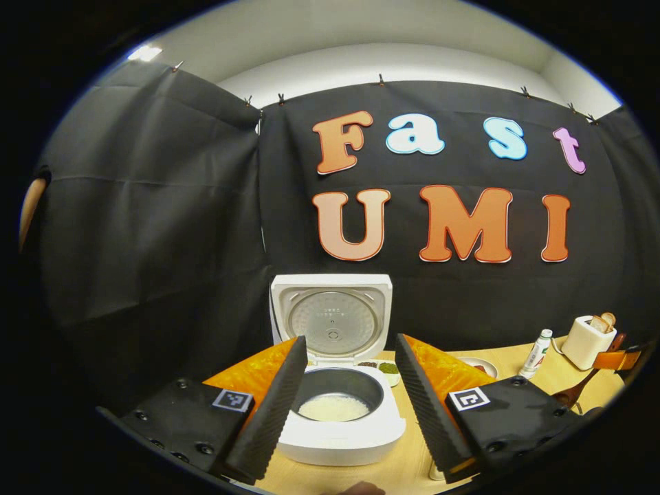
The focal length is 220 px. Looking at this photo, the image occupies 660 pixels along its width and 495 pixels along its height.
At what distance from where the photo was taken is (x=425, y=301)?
779 mm

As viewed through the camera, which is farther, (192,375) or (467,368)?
(192,375)

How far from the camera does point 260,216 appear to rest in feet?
3.429

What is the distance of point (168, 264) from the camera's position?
0.561 meters

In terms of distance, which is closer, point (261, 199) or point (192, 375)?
point (192, 375)

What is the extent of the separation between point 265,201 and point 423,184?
0.731m

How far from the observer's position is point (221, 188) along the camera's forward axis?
2.640ft

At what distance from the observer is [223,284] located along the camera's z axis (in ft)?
2.616

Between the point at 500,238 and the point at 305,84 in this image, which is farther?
the point at 305,84

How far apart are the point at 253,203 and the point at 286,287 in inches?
28.80

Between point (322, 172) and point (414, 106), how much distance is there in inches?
21.27

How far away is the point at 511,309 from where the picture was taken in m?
0.626

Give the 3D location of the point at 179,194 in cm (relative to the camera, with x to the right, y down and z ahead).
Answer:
(-52.0, -20.2, 60.6)

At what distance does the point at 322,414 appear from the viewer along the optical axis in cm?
35.2

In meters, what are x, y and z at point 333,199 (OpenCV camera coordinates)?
(0.014, -0.230, 0.899)

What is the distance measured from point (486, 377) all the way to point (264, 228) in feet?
3.538

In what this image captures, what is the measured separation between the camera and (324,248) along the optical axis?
0.949m
